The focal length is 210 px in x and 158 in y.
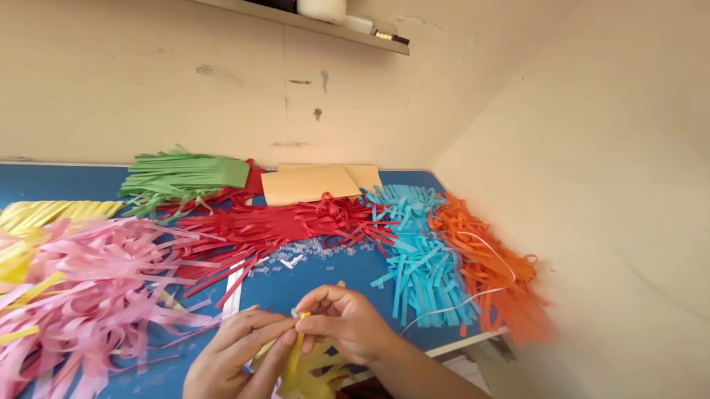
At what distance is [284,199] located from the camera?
50.8cm

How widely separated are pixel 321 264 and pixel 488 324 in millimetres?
354

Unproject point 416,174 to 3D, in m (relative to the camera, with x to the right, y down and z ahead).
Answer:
(0.225, -0.120, 0.739)

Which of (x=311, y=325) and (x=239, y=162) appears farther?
(x=239, y=162)

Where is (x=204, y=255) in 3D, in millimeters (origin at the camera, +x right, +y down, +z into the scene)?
(-273, 134, 383)

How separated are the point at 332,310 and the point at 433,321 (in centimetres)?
23.6

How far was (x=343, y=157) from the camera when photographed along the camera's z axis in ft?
2.07

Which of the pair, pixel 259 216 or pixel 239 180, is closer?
pixel 259 216

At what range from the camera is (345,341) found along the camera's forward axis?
0.21m

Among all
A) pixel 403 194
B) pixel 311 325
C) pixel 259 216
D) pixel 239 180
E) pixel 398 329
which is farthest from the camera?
pixel 403 194

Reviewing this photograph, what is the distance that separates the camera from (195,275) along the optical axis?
1.183ft

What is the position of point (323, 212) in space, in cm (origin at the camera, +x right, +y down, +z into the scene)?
(-7.2, 4.1, 48.3)

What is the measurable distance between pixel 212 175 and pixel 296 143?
0.22 m

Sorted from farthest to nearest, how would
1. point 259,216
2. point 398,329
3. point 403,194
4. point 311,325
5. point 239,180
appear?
1. point 403,194
2. point 239,180
3. point 259,216
4. point 398,329
5. point 311,325

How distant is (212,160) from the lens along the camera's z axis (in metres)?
0.51

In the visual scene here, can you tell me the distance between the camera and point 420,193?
2.040 feet

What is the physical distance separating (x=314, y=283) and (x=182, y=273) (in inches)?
8.77

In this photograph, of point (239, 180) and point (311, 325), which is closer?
point (311, 325)

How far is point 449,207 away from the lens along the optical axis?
1.885 ft

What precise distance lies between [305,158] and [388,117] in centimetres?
27.5

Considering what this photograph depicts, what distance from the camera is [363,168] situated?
0.66 metres

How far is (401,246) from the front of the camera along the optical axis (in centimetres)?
46.9

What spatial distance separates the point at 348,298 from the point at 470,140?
61.3 cm
